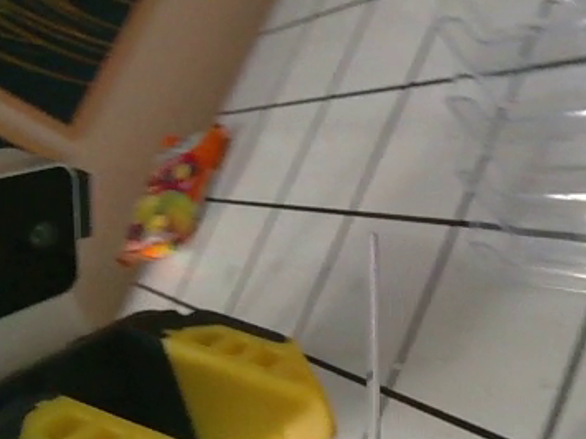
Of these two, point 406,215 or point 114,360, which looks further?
point 406,215

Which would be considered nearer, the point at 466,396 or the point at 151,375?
the point at 151,375

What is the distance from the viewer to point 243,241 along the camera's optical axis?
0.543 meters

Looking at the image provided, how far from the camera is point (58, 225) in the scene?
20.1 cm

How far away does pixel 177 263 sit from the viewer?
628 millimetres

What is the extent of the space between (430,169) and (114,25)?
1.549ft

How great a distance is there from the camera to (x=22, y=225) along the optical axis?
190 mm

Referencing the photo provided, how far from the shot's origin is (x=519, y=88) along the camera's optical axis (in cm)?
36.7

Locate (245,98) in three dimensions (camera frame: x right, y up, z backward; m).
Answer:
(-0.047, 0.122, -0.685)

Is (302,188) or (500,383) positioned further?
(302,188)

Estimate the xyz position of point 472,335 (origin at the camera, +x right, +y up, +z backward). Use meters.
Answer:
(0.088, -0.057, -0.309)

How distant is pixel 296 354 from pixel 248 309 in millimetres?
286

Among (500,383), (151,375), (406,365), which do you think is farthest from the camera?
(406,365)

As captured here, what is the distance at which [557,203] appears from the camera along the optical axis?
1.000 feet

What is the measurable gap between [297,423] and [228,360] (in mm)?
29

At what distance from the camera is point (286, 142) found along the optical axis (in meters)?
0.564

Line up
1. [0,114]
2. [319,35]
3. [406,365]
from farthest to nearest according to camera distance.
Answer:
[0,114], [319,35], [406,365]

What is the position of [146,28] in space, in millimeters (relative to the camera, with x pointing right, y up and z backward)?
(-159, 208, -752)

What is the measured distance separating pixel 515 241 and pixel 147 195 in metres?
0.426

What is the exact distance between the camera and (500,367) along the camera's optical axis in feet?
0.942

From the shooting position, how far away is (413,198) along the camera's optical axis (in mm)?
395

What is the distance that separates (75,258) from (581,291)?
204 millimetres

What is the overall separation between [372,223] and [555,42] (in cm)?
15.1
